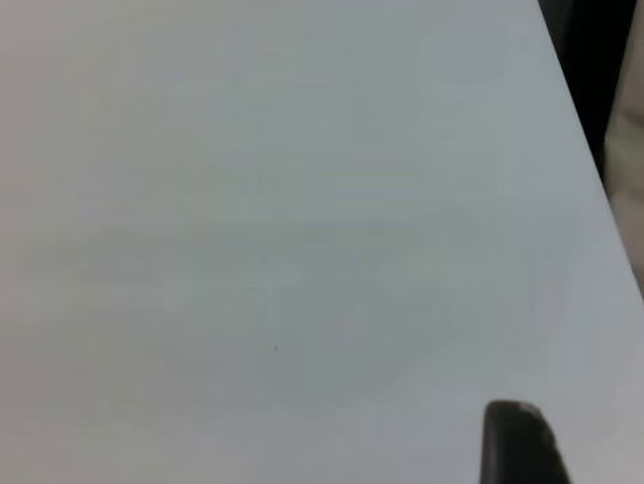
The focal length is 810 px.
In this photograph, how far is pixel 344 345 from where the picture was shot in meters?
0.515

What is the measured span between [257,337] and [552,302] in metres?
0.195

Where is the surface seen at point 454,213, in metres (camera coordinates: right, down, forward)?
(0.093, -0.020, 0.569)

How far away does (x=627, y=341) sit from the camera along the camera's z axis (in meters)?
0.525

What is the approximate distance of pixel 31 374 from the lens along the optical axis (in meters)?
0.496

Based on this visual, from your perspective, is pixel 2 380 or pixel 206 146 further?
pixel 206 146

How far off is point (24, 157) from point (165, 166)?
98 mm

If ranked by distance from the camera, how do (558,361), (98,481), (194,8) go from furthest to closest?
(194,8)
(558,361)
(98,481)

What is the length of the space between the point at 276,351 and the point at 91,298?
12.4cm

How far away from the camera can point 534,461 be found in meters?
0.103

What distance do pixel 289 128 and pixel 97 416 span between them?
0.246 meters

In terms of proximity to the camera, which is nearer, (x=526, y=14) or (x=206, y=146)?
(x=206, y=146)

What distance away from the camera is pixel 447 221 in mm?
566

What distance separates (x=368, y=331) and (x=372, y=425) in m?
0.061

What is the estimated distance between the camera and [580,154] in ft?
1.969

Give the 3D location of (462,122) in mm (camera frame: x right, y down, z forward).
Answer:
(106, -90, 611)

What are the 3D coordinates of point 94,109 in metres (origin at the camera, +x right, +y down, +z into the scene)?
(-0.167, -0.098, 0.602)

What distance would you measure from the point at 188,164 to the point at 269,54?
0.398 ft

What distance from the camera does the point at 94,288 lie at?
1.728 ft

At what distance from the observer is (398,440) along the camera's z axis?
485mm

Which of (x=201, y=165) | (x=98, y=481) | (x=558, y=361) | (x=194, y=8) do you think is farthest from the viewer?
(x=194, y=8)

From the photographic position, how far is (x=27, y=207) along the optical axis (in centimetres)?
55.6

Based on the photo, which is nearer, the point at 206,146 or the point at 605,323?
the point at 605,323
